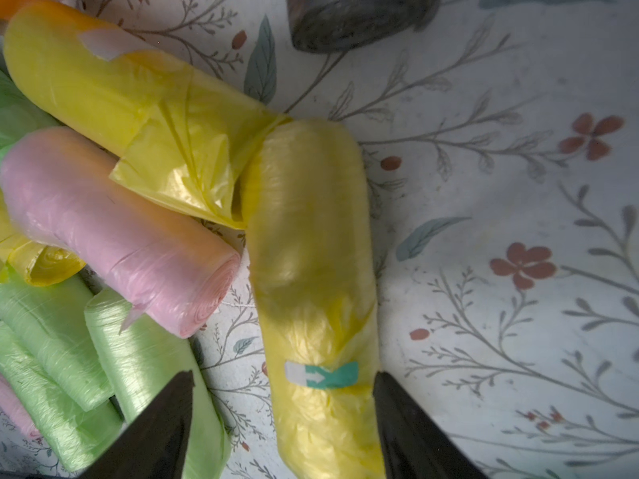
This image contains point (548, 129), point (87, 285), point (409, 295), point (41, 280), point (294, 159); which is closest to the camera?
point (294, 159)

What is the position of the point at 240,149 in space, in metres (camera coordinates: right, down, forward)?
(-0.027, -0.028, 0.087)

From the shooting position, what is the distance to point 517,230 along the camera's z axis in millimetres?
117

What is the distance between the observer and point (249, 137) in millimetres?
88

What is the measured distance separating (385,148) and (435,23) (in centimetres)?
4.3

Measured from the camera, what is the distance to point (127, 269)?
115 mm

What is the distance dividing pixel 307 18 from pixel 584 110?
0.316ft

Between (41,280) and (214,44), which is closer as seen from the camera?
(214,44)

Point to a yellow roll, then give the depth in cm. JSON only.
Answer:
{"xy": [313, 269], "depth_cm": 9.2}

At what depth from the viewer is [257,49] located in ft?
0.39

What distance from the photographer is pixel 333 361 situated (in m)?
0.10

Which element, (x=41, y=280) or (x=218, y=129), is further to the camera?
(x=41, y=280)

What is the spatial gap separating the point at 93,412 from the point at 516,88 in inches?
13.64

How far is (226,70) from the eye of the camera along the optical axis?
0.413 ft

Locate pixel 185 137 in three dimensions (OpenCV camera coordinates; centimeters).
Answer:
(-4.7, -3.4, 8.9)

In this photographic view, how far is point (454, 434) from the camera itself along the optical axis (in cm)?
15.1

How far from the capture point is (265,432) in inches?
7.53

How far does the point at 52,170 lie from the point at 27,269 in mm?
71
